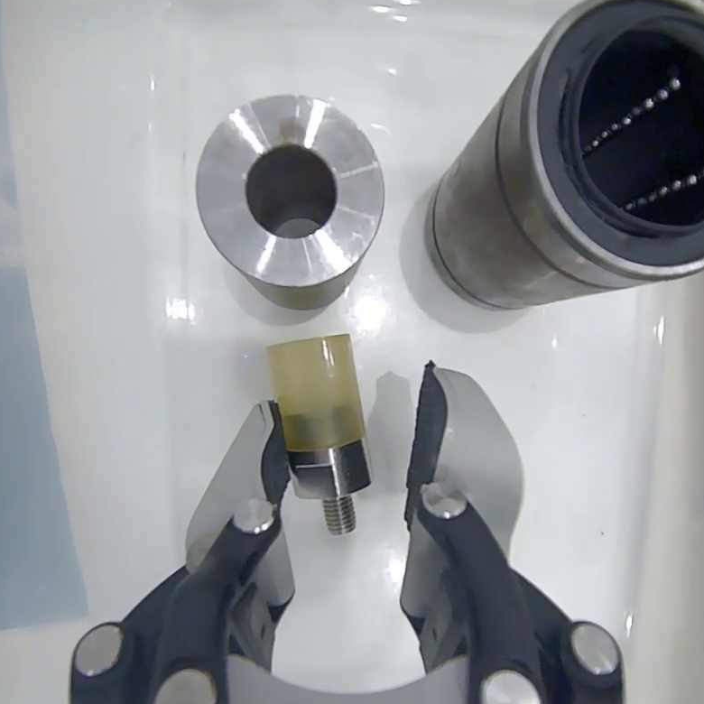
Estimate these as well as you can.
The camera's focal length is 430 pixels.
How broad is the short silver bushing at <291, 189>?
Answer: 1.5 in.
